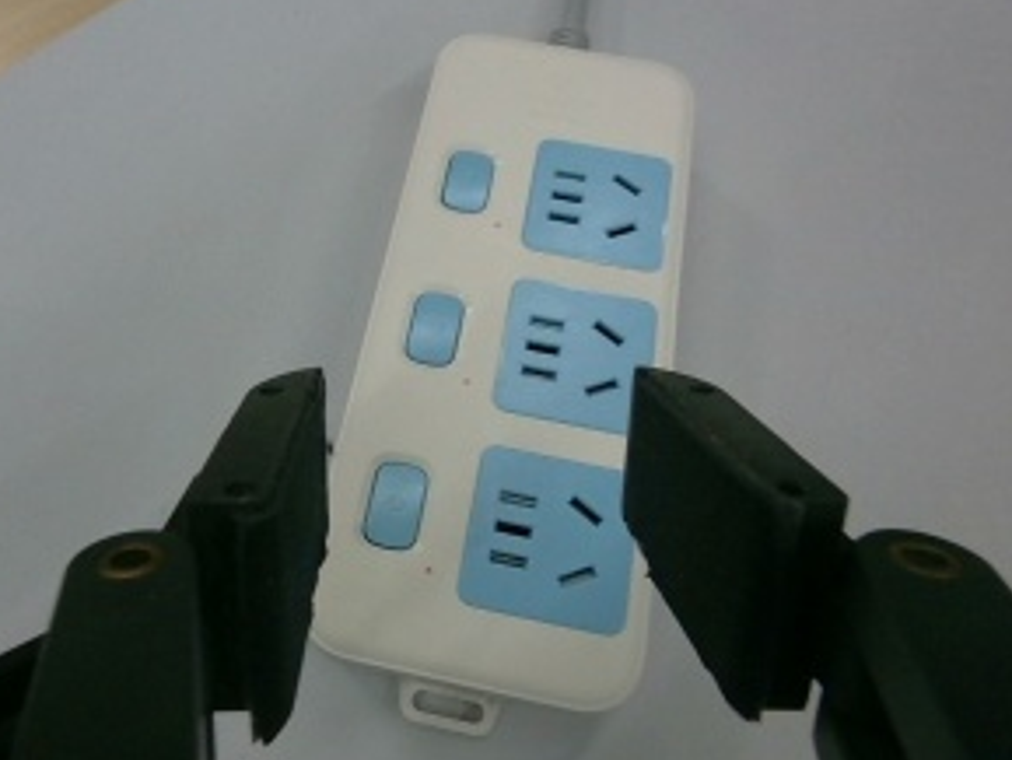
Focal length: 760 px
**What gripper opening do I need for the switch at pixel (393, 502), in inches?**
Around 0.5 in

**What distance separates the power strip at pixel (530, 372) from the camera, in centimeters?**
Around 17.2 cm

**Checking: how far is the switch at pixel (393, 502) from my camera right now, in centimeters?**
Around 16.2 cm

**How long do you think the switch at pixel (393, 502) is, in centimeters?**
Around 1.8 cm

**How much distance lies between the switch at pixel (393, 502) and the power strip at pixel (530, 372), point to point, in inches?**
Around 1.7 in

